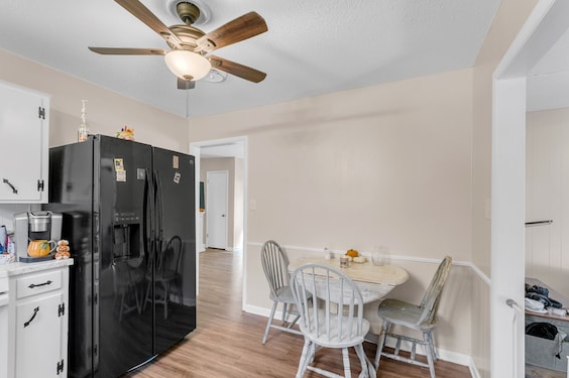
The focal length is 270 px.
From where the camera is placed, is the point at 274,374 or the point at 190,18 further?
the point at 274,374

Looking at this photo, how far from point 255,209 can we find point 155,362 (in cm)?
188

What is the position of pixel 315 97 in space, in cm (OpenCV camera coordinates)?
(34, -104, 311)

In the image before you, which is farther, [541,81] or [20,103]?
[541,81]

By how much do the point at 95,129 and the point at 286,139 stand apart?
6.73 ft

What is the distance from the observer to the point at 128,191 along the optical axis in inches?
80.9

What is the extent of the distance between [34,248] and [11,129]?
87 cm

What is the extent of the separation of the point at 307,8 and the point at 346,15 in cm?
27

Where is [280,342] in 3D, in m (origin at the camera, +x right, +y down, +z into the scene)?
(-0.04, 1.54, 2.63)

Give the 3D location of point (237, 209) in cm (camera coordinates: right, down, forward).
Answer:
(-130, 57, 727)

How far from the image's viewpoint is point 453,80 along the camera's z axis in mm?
2505

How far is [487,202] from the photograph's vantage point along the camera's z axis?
1884 millimetres

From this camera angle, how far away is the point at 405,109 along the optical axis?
2672mm

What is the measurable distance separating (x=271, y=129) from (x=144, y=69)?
1.49 m

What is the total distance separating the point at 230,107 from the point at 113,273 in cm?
234

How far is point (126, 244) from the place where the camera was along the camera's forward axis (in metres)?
2.05

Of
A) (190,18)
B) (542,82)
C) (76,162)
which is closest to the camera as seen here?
(190,18)

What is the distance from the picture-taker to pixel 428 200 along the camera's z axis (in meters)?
2.54

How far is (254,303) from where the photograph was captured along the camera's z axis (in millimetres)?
3319

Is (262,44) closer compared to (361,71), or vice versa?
(262,44)

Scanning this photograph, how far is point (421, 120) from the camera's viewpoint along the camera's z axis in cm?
260

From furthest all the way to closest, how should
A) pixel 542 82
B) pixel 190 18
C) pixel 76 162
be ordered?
pixel 542 82, pixel 76 162, pixel 190 18

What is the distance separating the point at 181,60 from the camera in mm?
1507
